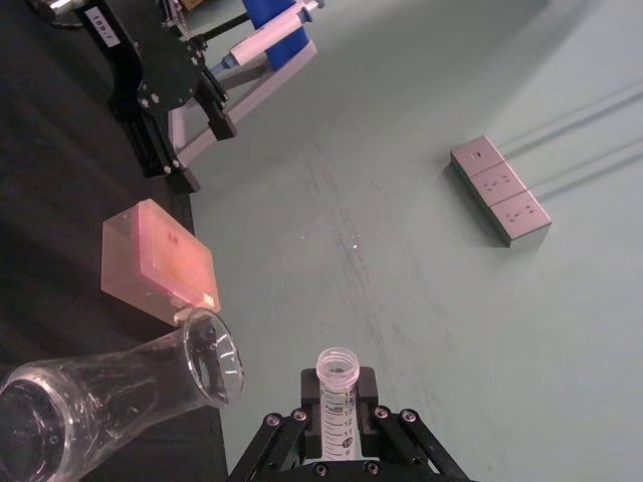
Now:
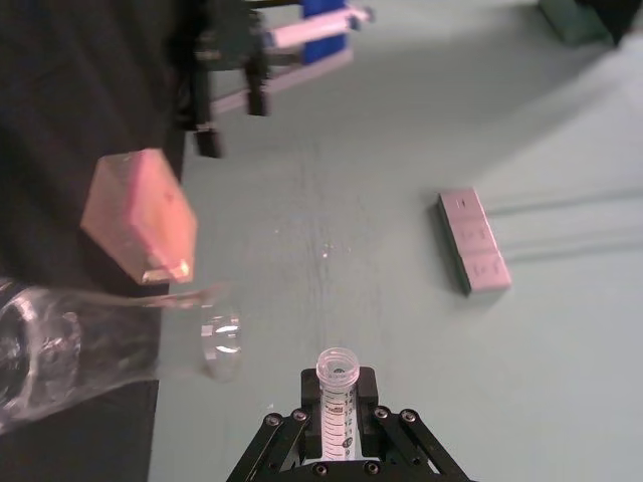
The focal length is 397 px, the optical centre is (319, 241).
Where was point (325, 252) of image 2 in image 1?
[354, 243]
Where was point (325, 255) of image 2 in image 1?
[355, 246]
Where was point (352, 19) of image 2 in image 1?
[303, 12]
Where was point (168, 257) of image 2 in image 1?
[189, 295]
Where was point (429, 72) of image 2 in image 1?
[408, 34]
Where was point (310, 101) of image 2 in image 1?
[300, 102]
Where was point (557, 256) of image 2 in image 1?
[593, 178]
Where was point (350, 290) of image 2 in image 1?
[388, 273]
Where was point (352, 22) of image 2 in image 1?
[304, 15]
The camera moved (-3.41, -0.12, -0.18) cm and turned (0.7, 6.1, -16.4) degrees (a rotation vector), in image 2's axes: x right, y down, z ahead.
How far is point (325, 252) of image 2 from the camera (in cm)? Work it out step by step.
Same point in image 1: (354, 243)
Lens distortion: small
Corrected for the turn = (354, 243) rotated by (-0.7, -6.1, 16.4) degrees = (310, 252)
Disparity in x = 310 − 325 = -15 px
Pixels from centre = 310 − 319 = -9 px
Depth = (focal length × move right − pixels from centre × move ahead) / disparity = (397 × (-3.41) − (-9) × (-0.18)) / (-15) = (-1353.77 − 1.62) / (-15) = -1355.39 / (-15) = 90.4 cm
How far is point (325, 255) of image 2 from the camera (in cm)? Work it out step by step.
Same point in image 1: (355, 246)
Lens distortion: small
Corrected for the turn = (355, 246) rotated by (-0.7, -6.1, 16.4) degrees = (310, 255)
Disparity in x = 310 − 325 = -15 px
Pixels from centre = 310 − 319 = -9 px
Depth = (focal length × move right − pixels from centre × move ahead) / disparity = (397 × (-3.41) − (-9) × (-0.18)) / (-15) = (-1353.77 − 1.62) / (-15) = -1355.39 / (-15) = 90.4 cm
